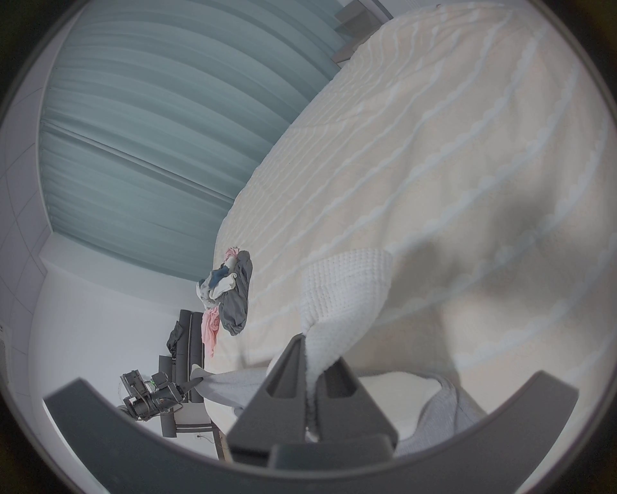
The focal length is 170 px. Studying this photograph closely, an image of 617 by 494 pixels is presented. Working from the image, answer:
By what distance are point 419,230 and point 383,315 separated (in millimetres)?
116

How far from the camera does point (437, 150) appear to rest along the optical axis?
17.4cm

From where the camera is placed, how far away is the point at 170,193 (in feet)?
3.929

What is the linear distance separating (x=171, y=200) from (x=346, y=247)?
1713mm

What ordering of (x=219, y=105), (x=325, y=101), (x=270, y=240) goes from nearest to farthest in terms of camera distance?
(x=270, y=240)
(x=325, y=101)
(x=219, y=105)

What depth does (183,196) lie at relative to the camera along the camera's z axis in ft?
4.144

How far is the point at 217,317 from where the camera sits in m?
0.707

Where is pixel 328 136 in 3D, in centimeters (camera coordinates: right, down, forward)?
(6.4, -33.8, 44.6)

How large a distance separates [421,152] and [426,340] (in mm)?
252

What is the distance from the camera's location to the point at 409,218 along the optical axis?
0.647ft

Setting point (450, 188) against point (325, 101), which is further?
point (325, 101)

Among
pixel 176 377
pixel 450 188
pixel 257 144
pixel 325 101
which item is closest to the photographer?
pixel 450 188

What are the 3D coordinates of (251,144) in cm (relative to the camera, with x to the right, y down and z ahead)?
(-42.9, -79.1, 110.9)

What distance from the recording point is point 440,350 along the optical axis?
0.127 meters

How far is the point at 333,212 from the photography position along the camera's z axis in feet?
1.070

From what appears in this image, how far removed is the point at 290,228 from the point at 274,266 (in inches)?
4.31

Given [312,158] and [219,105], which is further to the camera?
[219,105]

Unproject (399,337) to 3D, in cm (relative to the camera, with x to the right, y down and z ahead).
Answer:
(10.8, 10.6, 16.4)

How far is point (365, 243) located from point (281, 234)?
0.923ft

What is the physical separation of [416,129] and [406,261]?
0.219 meters

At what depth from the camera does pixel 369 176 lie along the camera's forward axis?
27.8 centimetres

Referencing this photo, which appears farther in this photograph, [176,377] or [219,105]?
[176,377]

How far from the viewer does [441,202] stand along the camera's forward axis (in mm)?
165
